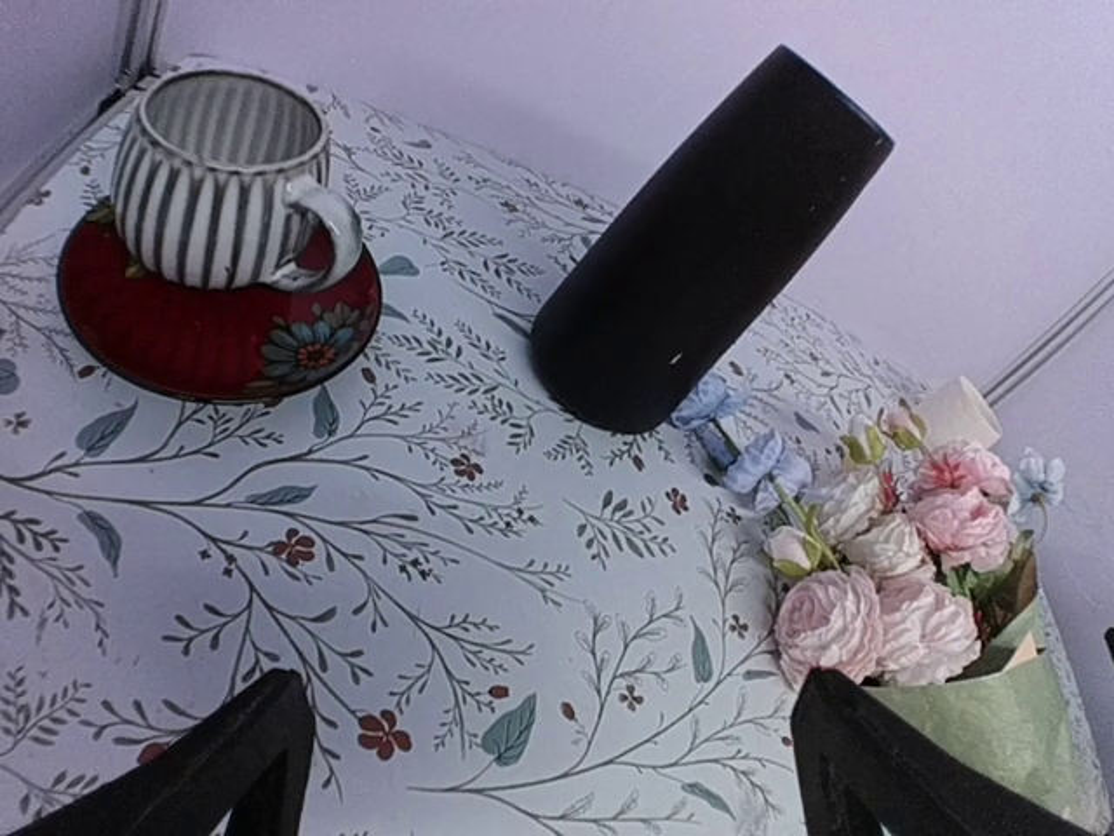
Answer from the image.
Which sideways nudge to the vase seen at (744, 201) is the risky one with the cream mug seen at (221, 195) nearby, left or right from the camera's view?
Answer:
Left
Sweeping the vase seen at (744, 201) farther from the cream mug seen at (221, 195): fingers go on which side of the vase seen at (744, 201), right or left, in the camera view?
Answer:
Left
If the two objects were slid sideways until they lined up along the camera's line of sight, which would be blocked from view, the bouquet seen at (902, 556) or the cream mug seen at (221, 195)?
Answer:
The bouquet
Which way should a virtual pan shift the view, left or right, so that the bouquet seen at (902, 556) drifts toward the edge?
Answer:
Left
If the bouquet seen at (902, 556) were moved to exactly where the cream mug seen at (221, 195) is, would it look smaller in the photo?
Answer:
No
If the bouquet seen at (902, 556) slid sideways at a constant speed, which way, right or left, would get it out of the photo later?
Answer:
Left
